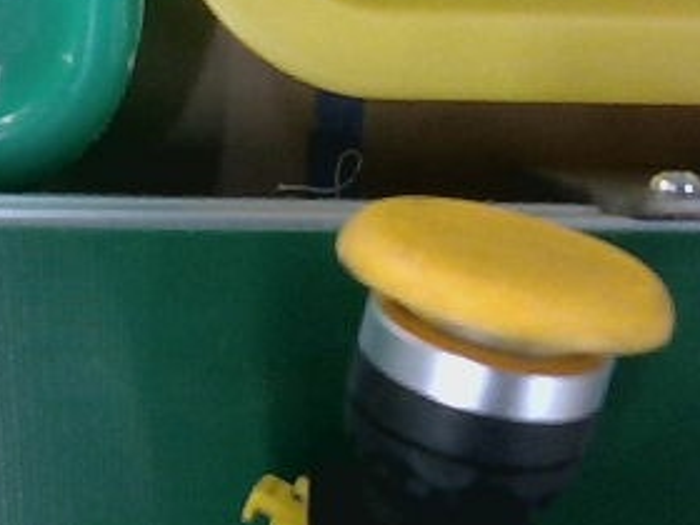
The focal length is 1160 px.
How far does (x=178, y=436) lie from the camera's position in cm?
16.0

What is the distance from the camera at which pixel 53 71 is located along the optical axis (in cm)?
19.8

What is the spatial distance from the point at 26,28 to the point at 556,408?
13.3 centimetres

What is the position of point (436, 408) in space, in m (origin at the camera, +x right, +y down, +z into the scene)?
(0.010, 0.017, 0.132)

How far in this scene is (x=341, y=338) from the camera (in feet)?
0.522

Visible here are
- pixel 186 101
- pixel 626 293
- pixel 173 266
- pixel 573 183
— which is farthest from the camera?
pixel 186 101

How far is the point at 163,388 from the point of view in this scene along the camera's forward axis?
0.521 feet

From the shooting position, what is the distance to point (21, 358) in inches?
6.17

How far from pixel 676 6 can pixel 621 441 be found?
81 millimetres

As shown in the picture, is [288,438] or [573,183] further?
[573,183]

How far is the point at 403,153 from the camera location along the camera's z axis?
0.226 metres

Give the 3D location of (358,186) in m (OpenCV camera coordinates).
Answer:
(0.002, -0.015, 0.226)

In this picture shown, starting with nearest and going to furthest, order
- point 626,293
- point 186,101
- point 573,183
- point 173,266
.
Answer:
1. point 626,293
2. point 173,266
3. point 573,183
4. point 186,101

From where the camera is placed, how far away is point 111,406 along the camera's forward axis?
159 millimetres

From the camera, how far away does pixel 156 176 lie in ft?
0.735

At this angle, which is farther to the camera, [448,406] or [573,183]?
[573,183]

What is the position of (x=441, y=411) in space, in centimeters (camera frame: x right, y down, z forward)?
(1.0, 1.7, 13.2)

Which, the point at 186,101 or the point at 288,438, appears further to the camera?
the point at 186,101

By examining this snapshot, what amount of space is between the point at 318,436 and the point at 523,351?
4.1cm

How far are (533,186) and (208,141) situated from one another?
2.46 inches

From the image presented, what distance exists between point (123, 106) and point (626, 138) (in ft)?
0.318

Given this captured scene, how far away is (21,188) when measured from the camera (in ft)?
0.662
